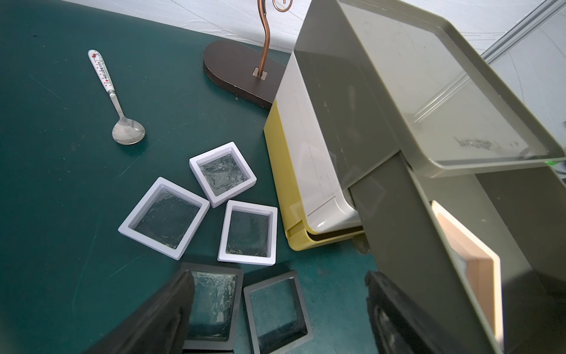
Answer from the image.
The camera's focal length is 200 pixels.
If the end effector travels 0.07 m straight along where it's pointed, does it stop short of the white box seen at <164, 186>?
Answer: Yes.
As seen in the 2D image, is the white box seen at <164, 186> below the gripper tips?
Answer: No.
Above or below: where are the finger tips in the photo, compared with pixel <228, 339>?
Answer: In the photo, the finger tips are above pixel <228, 339>.
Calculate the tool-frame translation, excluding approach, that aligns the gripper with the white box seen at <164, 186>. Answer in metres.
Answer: It's 0.143 m to the left and 0.036 m down in the gripper's frame.
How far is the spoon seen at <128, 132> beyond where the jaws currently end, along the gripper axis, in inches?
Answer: Something like 7.5 in.
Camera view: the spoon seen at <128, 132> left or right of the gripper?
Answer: Left, judging by the image.
